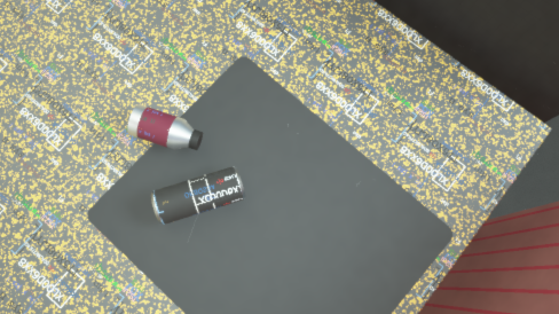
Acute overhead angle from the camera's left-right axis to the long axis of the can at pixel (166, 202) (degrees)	18 degrees
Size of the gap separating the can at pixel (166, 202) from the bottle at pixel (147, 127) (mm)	42 millimetres
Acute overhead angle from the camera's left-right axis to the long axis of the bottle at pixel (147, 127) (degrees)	18 degrees
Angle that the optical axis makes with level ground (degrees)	76 degrees
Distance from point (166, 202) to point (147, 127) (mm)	119 millimetres
